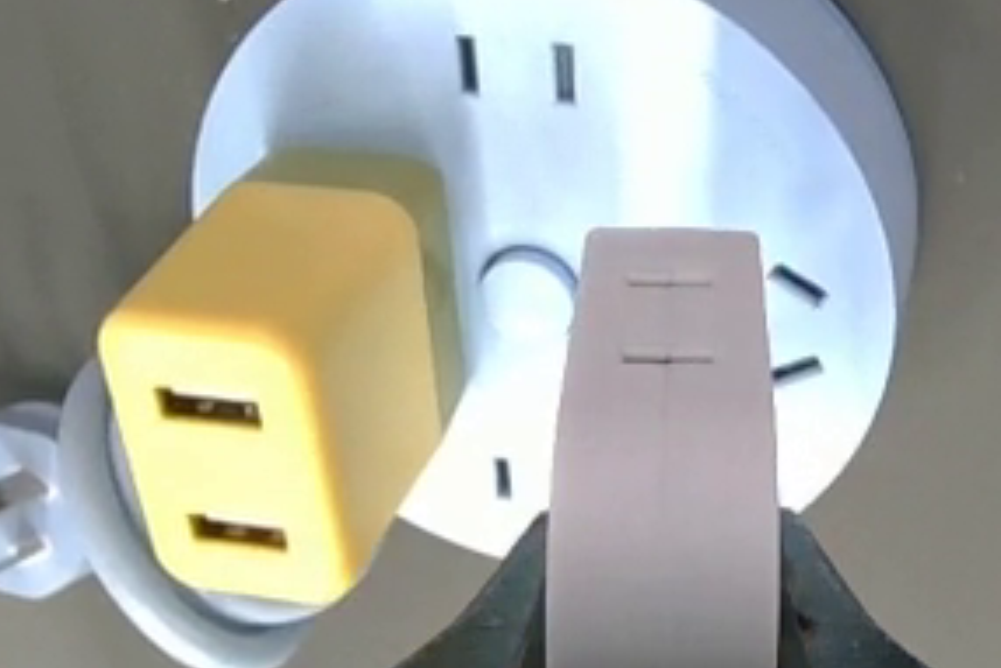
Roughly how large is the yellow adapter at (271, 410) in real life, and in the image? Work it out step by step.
Real size ≈ 5.1 cm
Opposite edges: (267, 181), (275, 604)
Size in pixels = √((275 - 267)² + (604 - 181)²) = 423 px
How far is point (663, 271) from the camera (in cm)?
12.2
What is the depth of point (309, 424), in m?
0.150
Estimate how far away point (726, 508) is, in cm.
9.8
